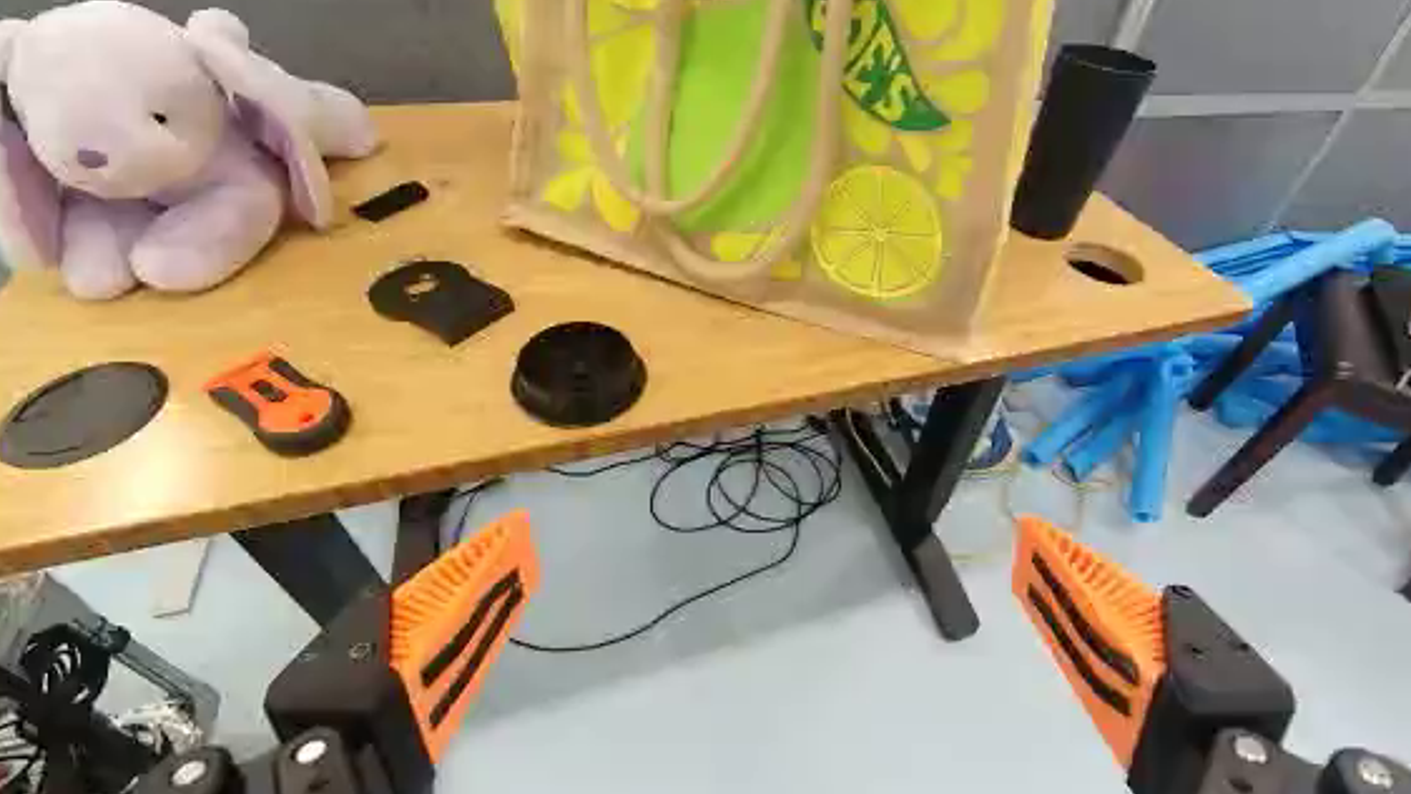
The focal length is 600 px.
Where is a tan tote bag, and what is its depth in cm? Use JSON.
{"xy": [932, 209], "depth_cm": 43.0}
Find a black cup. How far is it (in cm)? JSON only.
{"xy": [1085, 139], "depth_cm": 56.9}
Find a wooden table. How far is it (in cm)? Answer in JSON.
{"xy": [701, 358], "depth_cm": 45.6}
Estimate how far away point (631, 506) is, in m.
1.195
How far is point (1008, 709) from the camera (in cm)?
97.8
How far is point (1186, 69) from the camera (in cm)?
124.5
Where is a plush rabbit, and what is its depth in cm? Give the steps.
Position in the image: (161, 144)
Edge pixels: (160, 14), (177, 292)
Size in the image = sqrt((177 - 160)^2 + (292 - 14)^2) = 279 px
Actual size: about 19.1 cm
Depth = focal length * actual size / size in the image = 600 * 19.1 / 279 = 41.1 cm
